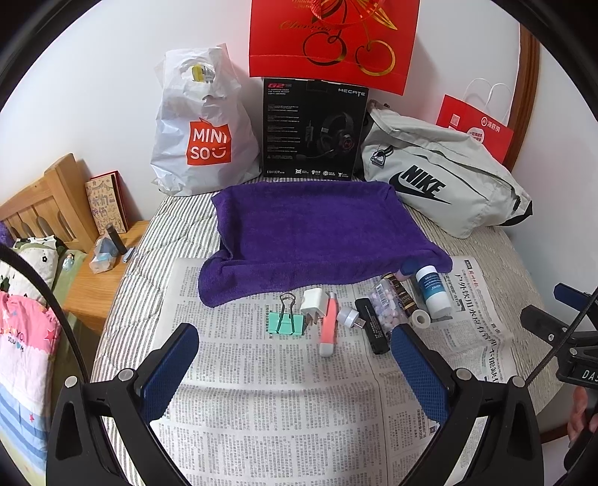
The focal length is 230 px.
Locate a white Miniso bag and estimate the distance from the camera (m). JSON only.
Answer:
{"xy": [200, 131], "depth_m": 0.336}

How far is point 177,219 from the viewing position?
1.309 feet

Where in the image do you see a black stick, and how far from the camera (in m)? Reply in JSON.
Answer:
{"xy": [372, 327], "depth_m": 0.263}

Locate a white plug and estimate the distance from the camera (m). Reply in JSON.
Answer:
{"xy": [312, 301], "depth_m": 0.273}

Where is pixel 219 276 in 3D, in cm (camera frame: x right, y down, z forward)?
(-9.5, 2.1, 27.5)

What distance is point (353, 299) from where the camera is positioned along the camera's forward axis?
0.304 meters

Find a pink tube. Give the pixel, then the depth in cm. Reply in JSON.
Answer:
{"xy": [328, 327], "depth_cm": 26.2}

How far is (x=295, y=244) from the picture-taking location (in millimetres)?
359

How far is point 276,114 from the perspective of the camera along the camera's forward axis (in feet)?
1.272

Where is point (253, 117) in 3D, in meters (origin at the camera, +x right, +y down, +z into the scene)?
(-0.090, -0.302, 0.416)

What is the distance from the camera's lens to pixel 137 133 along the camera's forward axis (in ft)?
1.481

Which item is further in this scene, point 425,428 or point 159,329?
point 159,329

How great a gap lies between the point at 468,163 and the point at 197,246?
52.8 cm

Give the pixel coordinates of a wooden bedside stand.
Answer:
(97,284)

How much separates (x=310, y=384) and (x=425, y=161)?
0.452 metres

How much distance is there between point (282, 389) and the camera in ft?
0.707

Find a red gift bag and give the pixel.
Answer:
[333, 41]

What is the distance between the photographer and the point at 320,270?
30.0 cm

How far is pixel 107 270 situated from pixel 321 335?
62.7 centimetres

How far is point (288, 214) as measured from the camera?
0.407 metres

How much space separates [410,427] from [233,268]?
28.8 centimetres

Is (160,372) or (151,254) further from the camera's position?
(151,254)

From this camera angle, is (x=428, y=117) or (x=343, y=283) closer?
(x=343, y=283)
